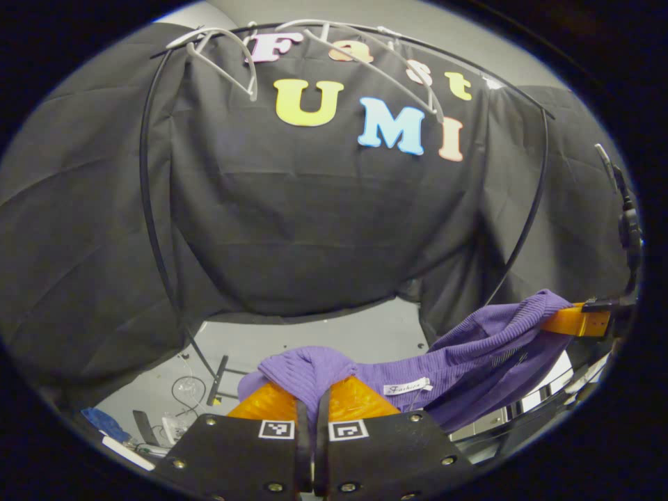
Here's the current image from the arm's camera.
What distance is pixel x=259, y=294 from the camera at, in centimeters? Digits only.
126.5
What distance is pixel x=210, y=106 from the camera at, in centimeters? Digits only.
76.9
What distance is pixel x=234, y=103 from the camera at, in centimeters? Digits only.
80.8
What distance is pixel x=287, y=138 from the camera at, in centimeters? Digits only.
95.4
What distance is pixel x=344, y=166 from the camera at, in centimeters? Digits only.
104.6
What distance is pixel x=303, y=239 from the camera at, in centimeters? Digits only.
116.3
